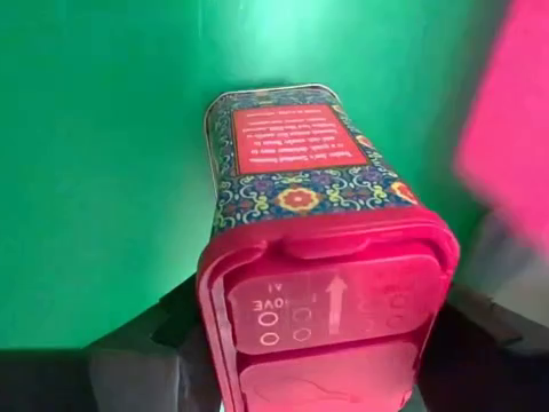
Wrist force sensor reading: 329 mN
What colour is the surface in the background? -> Green
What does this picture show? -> A patterned container with a lid is seen up close above a plain surface, with dark gripper parts at the bottom edge of the view.
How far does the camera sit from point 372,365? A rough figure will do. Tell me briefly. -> Estimated at 76 millimetres.
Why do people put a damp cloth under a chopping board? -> It stops the board from sliding around while they cut.
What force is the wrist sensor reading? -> 329 mN
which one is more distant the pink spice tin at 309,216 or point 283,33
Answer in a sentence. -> Point 283,33 is farther.
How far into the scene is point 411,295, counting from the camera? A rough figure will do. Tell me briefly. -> 65 millimetres from the camera.
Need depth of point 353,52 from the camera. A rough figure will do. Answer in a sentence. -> It's about 150 millimetres away.
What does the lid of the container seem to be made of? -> It seems to be made of plastic.
